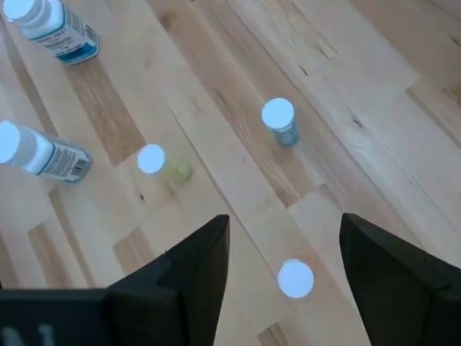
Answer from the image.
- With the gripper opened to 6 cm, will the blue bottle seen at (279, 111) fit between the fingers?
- Yep
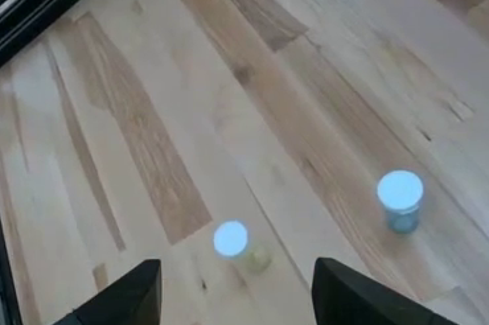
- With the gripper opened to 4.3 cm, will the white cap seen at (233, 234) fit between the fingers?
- Yep
